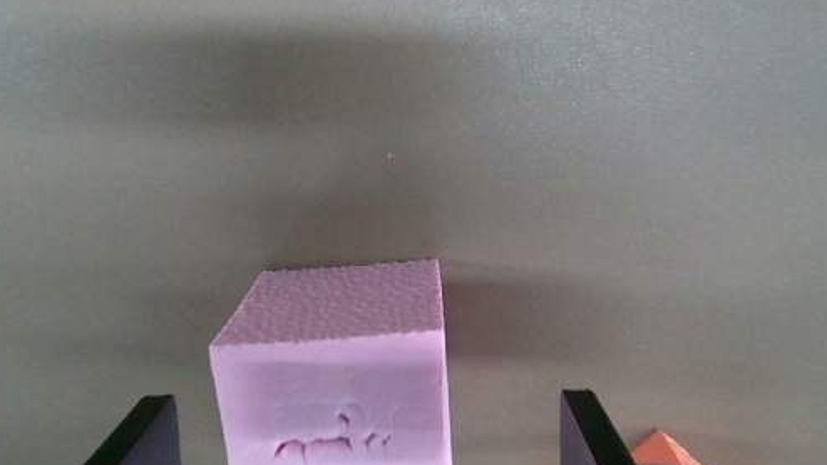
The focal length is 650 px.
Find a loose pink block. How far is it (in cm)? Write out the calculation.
Pixel: (339, 410)
Endpoints: (222, 418), (449, 403)
Size in the image = √((449 − 222)² + (418 − 403)²) = 227 px
Real size ≈ 5.9 cm
Distance from the camera = focal length × real size / size in the image = 650 × 5.9 / 227 = 16.9 cm
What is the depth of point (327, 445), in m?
0.168
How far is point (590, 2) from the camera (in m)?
0.201
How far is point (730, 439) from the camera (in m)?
0.226
